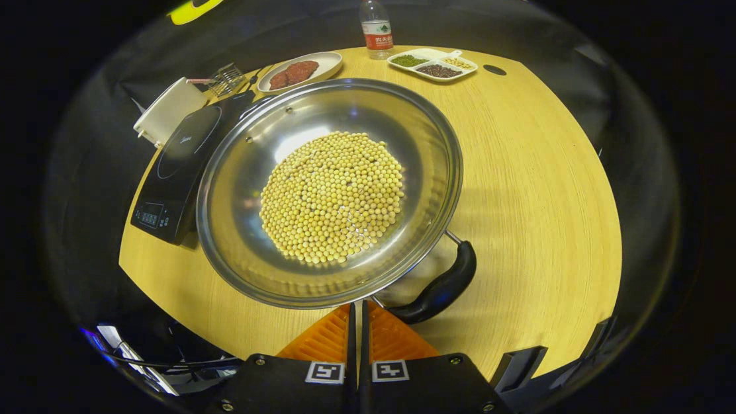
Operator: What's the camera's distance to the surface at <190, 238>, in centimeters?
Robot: I'd estimate 25.0 cm.
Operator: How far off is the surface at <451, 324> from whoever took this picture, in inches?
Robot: That's 6.4 in.
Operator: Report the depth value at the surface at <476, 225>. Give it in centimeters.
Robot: 20.2 cm from the camera.
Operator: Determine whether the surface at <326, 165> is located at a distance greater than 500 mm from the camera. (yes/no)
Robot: No
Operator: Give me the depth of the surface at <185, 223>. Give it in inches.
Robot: About 8.5 in from the camera.
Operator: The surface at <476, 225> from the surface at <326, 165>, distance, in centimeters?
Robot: About 18.0 cm apart.
